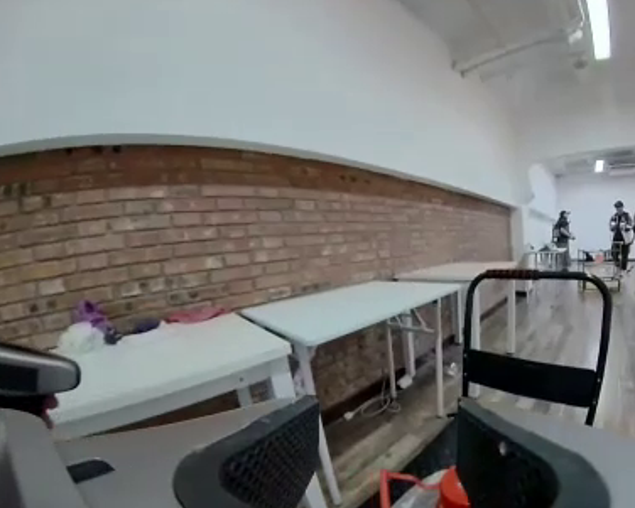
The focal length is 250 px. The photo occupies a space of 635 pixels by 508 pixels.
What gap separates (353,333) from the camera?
142.4 cm

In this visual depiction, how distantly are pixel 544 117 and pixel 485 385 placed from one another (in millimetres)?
3869

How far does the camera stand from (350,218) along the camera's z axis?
1457 mm

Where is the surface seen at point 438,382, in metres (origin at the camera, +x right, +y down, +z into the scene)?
(0.592, 0.659, 1.092)

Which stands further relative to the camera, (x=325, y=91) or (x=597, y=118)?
(x=597, y=118)

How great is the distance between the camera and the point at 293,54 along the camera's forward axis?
3.701ft

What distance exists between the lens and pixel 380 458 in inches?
36.73

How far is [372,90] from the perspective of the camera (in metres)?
1.405

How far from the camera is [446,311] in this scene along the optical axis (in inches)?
78.25

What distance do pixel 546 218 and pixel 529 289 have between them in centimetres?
148.6

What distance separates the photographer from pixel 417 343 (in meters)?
1.720

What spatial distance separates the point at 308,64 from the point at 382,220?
98.4 cm

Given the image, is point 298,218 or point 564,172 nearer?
point 298,218

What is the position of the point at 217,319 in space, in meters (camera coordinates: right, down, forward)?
(-0.372, 0.231, 0.918)

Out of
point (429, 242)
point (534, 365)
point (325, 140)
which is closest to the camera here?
point (534, 365)

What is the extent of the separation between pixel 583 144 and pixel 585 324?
7.876ft

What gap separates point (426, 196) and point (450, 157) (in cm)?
41.3

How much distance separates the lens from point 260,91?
1.048 meters

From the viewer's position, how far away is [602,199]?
8.603ft

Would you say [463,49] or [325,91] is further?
[463,49]

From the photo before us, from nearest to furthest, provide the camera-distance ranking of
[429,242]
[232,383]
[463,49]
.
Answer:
1. [232,383]
2. [429,242]
3. [463,49]

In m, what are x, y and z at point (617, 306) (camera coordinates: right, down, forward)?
(3.509, 0.553, 1.662)

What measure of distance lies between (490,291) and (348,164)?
7.927ft
